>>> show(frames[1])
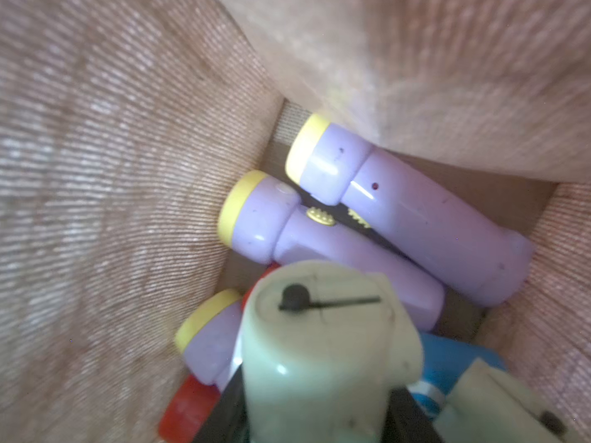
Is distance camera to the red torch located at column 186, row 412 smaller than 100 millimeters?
no
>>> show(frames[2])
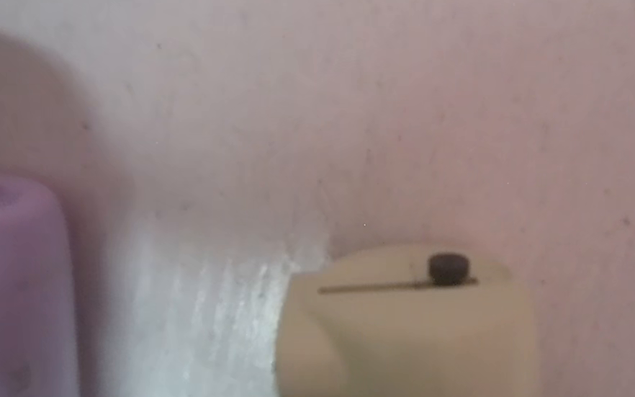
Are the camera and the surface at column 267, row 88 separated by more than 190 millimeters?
no
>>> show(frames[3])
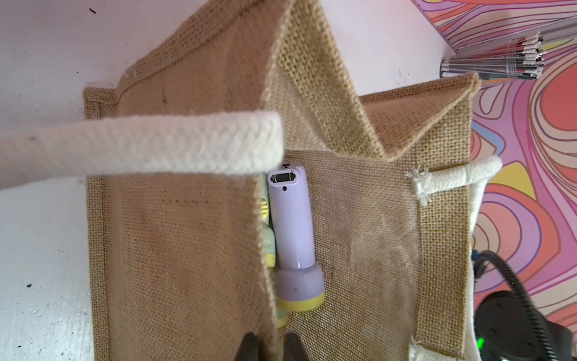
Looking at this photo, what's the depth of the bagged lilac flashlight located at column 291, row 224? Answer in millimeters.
~270 millimeters
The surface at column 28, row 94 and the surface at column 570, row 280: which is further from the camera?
the surface at column 570, row 280
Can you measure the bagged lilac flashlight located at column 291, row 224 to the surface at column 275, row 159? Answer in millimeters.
~201 millimeters
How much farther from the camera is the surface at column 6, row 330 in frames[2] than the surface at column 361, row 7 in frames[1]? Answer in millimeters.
42 millimeters
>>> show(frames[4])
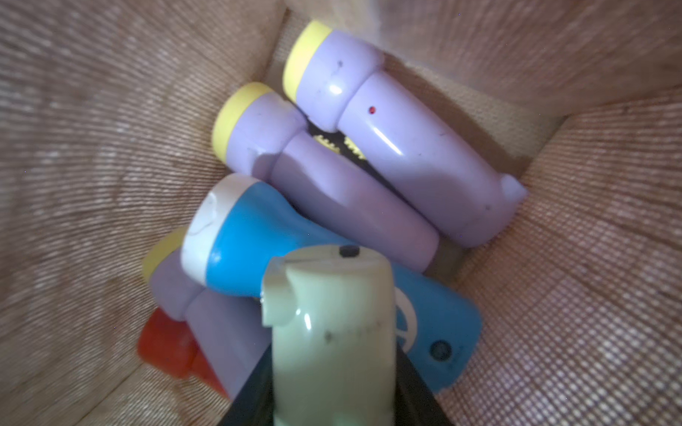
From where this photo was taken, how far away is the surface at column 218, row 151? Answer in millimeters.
~127 millimeters
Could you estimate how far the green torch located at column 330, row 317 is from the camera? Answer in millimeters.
~67 millimeters
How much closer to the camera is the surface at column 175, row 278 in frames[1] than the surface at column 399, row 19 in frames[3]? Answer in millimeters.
467 millimeters
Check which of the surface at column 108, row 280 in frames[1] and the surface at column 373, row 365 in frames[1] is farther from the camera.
the surface at column 108, row 280 in frames[1]
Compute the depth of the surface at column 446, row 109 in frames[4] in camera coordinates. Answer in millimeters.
~137 millimeters
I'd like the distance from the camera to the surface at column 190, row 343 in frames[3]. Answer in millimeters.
~134 millimeters
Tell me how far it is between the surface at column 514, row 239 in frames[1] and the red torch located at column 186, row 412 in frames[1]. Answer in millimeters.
~201 millimeters
